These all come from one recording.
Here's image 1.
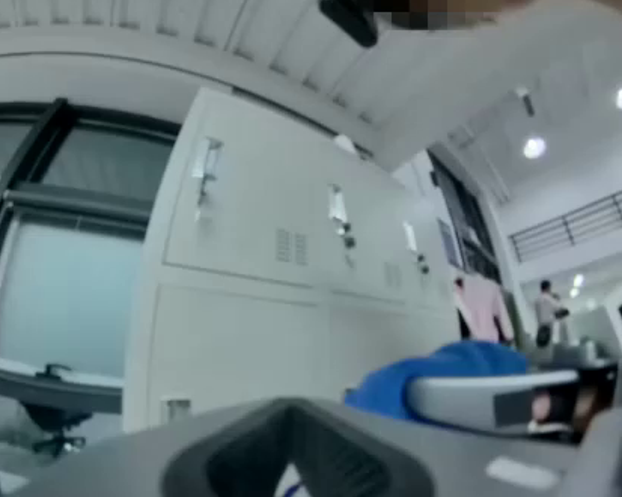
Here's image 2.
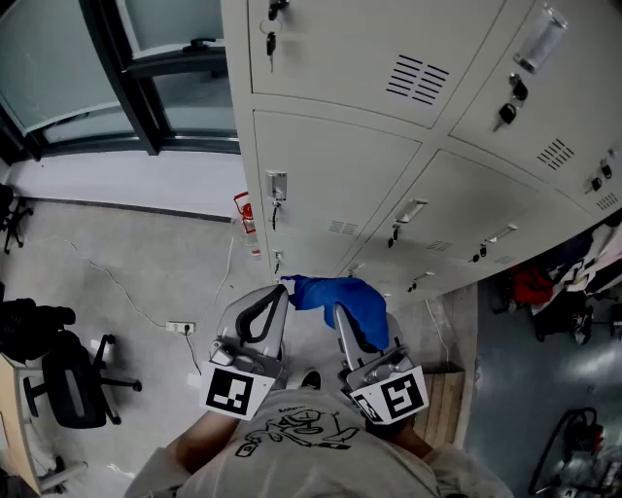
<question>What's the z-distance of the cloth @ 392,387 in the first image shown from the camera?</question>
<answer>Looks like 11.6 cm.</answer>
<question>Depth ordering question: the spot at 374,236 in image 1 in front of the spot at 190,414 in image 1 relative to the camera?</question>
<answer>no</answer>
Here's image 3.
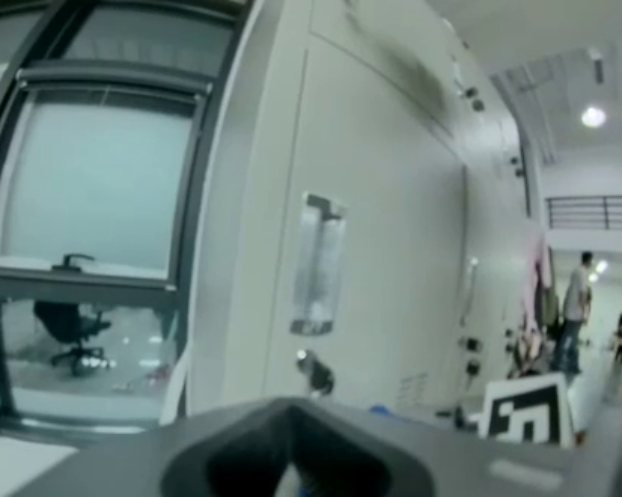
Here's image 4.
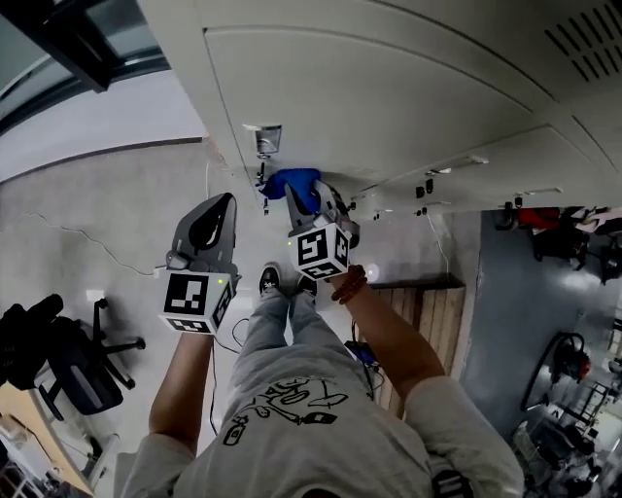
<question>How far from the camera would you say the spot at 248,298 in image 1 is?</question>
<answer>Somewhere near 32.6 cm.</answer>
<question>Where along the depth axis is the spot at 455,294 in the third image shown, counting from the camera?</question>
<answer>Approximately 30.5 cm.</answer>
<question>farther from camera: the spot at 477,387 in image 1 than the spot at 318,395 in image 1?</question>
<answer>no</answer>
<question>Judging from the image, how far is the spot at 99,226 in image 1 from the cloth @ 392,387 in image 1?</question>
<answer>That's roughly 122.0 cm.</answer>
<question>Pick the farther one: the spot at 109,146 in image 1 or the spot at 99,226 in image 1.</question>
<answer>That would be the spot at 109,146 in image 1.</answer>
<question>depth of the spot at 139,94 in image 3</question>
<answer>Around 66.0 cm.</answer>
